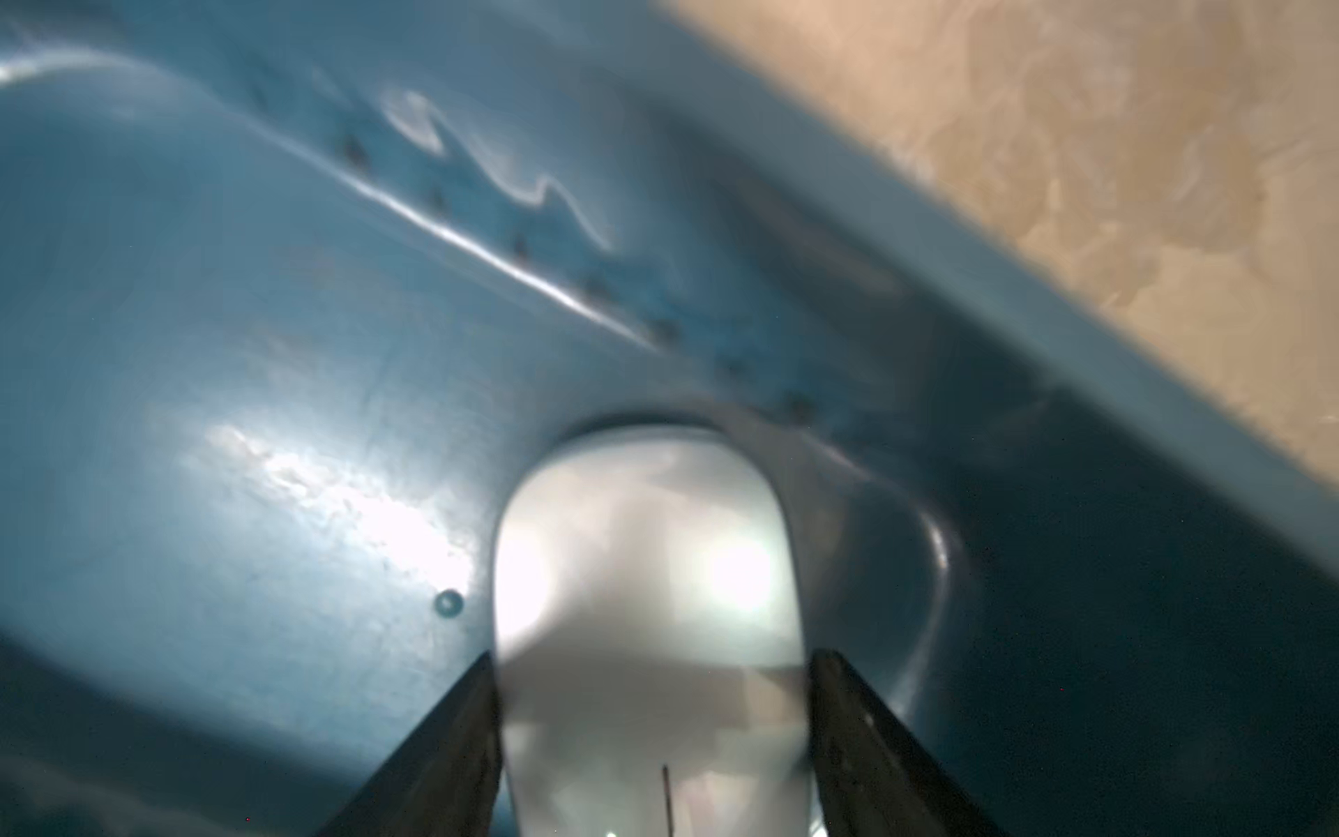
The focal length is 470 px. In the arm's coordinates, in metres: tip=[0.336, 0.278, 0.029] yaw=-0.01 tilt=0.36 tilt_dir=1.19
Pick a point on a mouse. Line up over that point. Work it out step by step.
Mouse: at (653, 572)
Spot straight below the gripper: (664, 682)
Offset right in the image ~ -0.003 m
Offset up in the image ~ 0.026 m
Image right, in the arm's axes = (cos(yaw), sin(yaw)) = (cos(-0.01), sin(-0.01)) = (1.000, -0.010)
Image up, in the arm's axes = (-sin(yaw), cos(yaw)) = (0.010, 1.000)
Move = offset right * image right + offset up * image up = -0.003 * (1.000, -0.010) + 0.026 * (0.010, 1.000) = (-0.003, 0.026) m
Target = tip + move = (0.336, 0.278) + (-0.003, 0.026) = (0.333, 0.304) m
Distance to move = sqrt((-0.003)**2 + 0.026**2) = 0.026 m
Already lined up (within 0.02 m)? 0.026 >= 0.02, so no
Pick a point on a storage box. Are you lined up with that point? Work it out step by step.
Storage box: at (217, 305)
Spot straight below the gripper: (664, 682)
Offset right in the image ~ -0.083 m
Offset up in the image ~ 0.069 m
Image right, in the arm's axes = (cos(yaw), sin(yaw)) = (cos(-0.01), sin(-0.01)) = (1.000, -0.010)
Image up, in the arm's axes = (-sin(yaw), cos(yaw)) = (0.010, 1.000)
Move = offset right * image right + offset up * image up = -0.083 * (1.000, -0.010) + 0.069 * (0.010, 1.000) = (-0.082, 0.070) m
Target = tip + move = (0.336, 0.278) + (-0.082, 0.070) = (0.254, 0.348) m
Distance to move = sqrt((-0.082)**2 + 0.070**2) = 0.108 m
Lined up (within 0.02 m)? 0.108 >= 0.02, so no
